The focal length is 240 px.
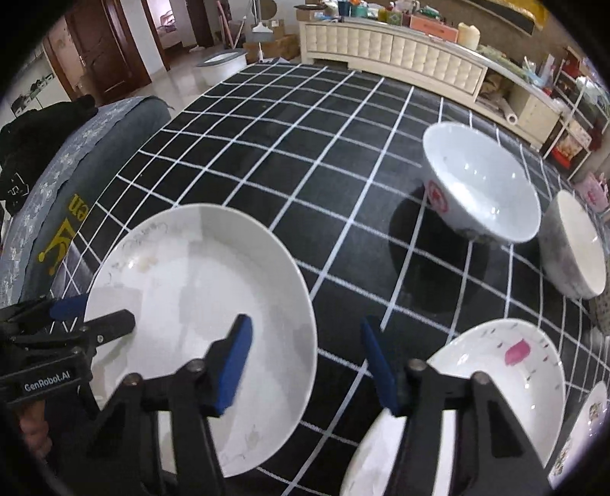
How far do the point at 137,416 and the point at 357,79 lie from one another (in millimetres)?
419

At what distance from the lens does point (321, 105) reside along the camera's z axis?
239mm

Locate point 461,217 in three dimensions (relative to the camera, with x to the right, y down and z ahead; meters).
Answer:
(0.094, -0.025, 0.118)

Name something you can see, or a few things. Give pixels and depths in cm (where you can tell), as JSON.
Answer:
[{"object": "white plate", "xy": [198, 275], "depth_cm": 15.1}, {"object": "tablecloth", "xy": [305, 153], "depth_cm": 20.2}, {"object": "grey cushion", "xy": [50, 198]}, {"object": "red seal", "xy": [437, 196], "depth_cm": 13.0}, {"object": "speckled bowl", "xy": [576, 248]}]

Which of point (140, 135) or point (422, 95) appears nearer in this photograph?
point (422, 95)

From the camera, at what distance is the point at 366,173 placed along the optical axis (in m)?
0.188

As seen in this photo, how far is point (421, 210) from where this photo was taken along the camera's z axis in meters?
0.171

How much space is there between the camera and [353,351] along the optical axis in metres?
0.133

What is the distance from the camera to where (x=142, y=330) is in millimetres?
135

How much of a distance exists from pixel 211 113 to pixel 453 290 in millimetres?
337

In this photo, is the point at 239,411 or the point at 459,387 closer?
the point at 459,387

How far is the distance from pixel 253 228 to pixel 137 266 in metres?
0.105

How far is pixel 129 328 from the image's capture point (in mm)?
127

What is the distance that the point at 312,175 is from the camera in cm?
19.0

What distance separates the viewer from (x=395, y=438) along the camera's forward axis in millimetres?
98

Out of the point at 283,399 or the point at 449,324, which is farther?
the point at 449,324

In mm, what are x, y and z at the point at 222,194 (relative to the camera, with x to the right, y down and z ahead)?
(-73, -56, 188)

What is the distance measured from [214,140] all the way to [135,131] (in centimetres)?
36.5
